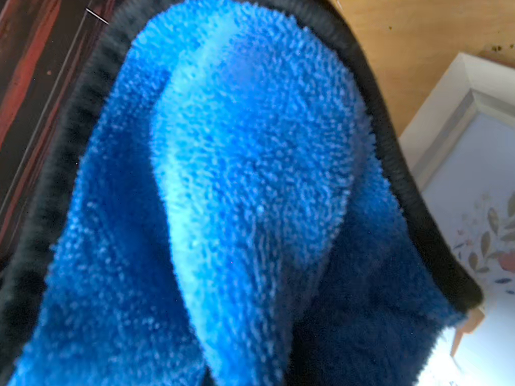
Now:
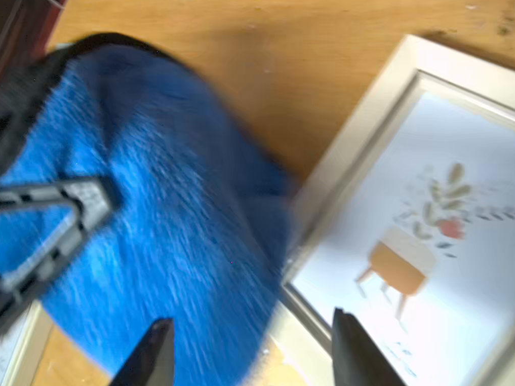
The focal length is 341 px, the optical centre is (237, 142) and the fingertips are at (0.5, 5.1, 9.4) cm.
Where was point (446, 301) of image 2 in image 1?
[511, 337]
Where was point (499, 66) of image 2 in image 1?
out of view
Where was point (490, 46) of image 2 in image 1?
out of view
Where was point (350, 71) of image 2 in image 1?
[397, 90]
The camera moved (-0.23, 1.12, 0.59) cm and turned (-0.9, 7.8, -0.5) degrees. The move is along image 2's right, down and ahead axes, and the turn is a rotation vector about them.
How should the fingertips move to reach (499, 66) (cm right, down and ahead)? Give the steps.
In image 1: out of view, so can't triangulate
Depth: about 19.9 cm
Right of the camera: about 15.3 cm
Down from the camera: about -4.2 cm
From the fingertips = (right, down, depth) - fingertips = (15.3, -4.2, 19.9) - (0.5, 5.1, 9.4) = (14.8, -9.3, 10.5) cm
If I closed now, would that point be between the fingertips? no
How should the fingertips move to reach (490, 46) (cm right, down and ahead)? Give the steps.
In image 1: out of view, so can't triangulate
Depth: about 20.5 cm
Right of the camera: about 15.3 cm
Down from the camera: about -5.4 cm
From the fingertips = (right, down, depth) - fingertips = (15.3, -5.4, 20.5) - (0.5, 5.1, 9.4) = (14.8, -10.5, 11.1) cm
If I closed now, would that point be between the fingertips? no
